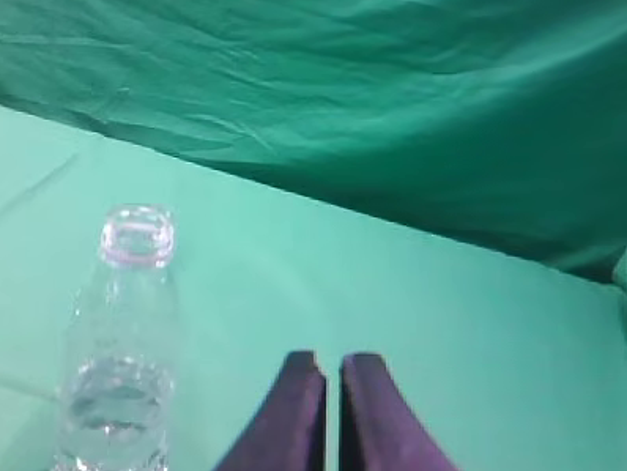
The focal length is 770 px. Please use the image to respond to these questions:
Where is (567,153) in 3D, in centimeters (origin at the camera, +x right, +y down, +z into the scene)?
(24.1, -7.7, 72.2)

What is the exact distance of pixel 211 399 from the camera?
510 millimetres

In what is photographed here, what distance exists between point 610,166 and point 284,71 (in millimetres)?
323

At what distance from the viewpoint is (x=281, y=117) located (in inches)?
30.23

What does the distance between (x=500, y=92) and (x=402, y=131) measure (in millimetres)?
100

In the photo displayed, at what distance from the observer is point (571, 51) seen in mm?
677

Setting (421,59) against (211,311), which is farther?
(421,59)

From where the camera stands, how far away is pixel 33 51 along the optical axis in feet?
2.605

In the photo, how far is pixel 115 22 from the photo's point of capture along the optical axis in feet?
2.492

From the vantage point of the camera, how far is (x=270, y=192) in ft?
2.497

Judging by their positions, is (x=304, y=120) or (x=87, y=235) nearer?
(x=87, y=235)

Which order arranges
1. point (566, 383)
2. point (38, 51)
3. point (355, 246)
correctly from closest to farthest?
point (566, 383)
point (355, 246)
point (38, 51)

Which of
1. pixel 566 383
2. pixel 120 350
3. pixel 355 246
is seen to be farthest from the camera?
pixel 355 246

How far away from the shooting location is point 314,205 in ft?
2.476

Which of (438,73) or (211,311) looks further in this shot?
(438,73)

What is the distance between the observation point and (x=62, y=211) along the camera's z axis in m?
0.663

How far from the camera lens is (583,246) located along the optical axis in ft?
2.505

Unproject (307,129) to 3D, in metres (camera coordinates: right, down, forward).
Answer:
(-0.006, -0.106, 0.767)

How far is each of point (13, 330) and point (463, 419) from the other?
30.9 centimetres

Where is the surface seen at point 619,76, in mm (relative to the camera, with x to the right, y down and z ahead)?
(274, -142, 678)

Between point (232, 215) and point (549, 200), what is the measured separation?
0.307m

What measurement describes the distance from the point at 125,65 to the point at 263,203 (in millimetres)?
206

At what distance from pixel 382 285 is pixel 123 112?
34.3cm
